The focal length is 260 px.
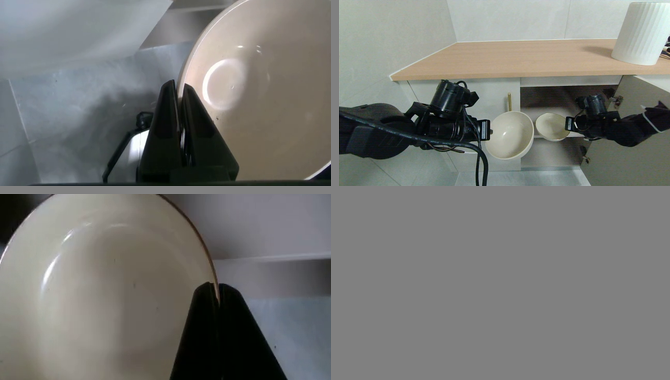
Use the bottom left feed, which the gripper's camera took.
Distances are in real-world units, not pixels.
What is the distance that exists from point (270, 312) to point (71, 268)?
0.518 meters

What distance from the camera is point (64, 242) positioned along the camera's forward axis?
0.576ft

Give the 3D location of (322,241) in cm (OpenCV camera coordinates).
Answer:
(14.8, -4.4, 22.6)

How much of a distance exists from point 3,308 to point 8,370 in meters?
0.038

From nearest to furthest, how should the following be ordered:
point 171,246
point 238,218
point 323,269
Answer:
1. point 171,246
2. point 238,218
3. point 323,269

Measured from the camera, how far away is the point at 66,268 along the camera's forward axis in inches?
6.96

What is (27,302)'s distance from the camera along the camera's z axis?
17.7 centimetres

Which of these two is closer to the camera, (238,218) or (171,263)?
(171,263)

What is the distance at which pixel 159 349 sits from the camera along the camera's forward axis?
156 mm

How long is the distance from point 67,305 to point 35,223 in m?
0.054

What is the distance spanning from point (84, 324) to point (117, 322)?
2.3 centimetres

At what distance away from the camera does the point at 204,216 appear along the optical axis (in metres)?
0.279

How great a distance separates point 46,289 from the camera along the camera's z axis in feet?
0.589

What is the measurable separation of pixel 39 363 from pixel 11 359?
0.61 inches

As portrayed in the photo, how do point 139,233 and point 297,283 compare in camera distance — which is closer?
point 139,233

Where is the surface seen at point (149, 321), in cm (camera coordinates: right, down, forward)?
(-0.9, 2.1, 15.8)

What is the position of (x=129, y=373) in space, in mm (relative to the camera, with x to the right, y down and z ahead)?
(-22, 54, 161)

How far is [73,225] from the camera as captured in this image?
0.170m

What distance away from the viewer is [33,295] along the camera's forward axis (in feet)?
0.586

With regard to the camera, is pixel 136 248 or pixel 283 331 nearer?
pixel 136 248

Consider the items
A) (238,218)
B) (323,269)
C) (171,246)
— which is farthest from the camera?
(323,269)

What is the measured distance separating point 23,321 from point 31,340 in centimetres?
1.3

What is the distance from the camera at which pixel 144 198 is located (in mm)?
145
